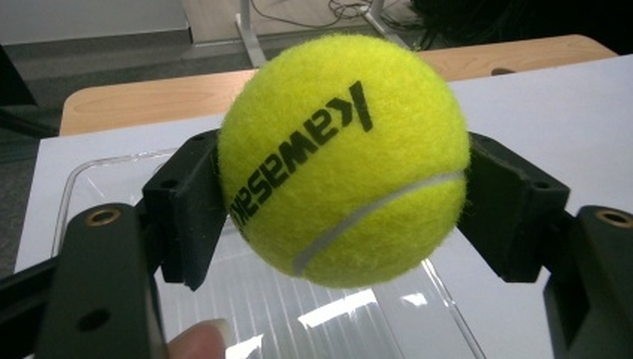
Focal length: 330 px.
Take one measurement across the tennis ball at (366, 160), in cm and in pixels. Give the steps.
Real size ≈ 6.8 cm
Edge pixels: (218, 160), (468, 160)
Apparent size = 468 − 218 = 250 px
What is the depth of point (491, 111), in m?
0.36
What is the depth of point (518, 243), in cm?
8.0
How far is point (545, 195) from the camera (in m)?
0.07
